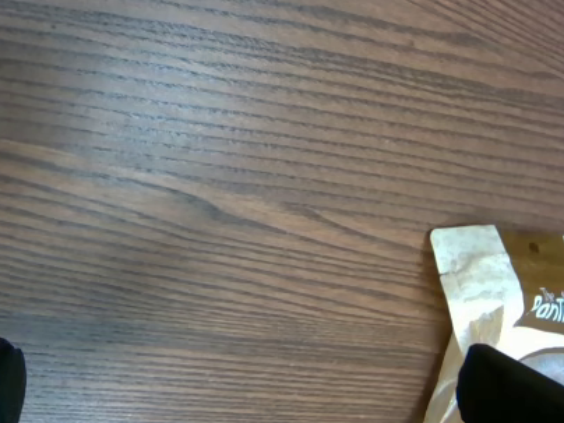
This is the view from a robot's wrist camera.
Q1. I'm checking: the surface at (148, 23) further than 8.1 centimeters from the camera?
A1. yes

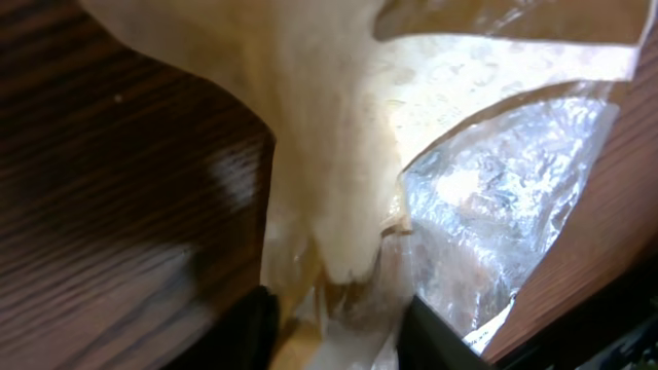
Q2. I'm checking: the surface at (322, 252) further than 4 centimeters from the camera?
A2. yes

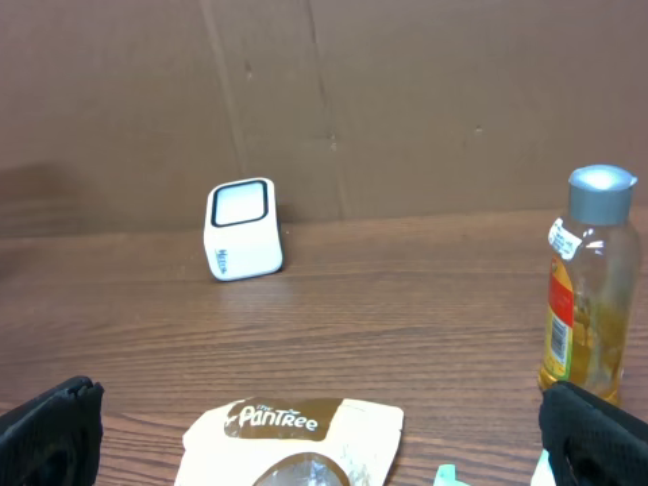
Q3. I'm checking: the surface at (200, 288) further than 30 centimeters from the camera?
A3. yes

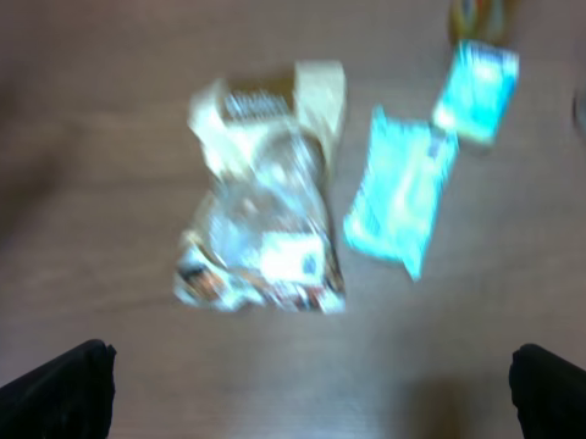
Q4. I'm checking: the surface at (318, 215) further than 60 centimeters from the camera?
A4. no

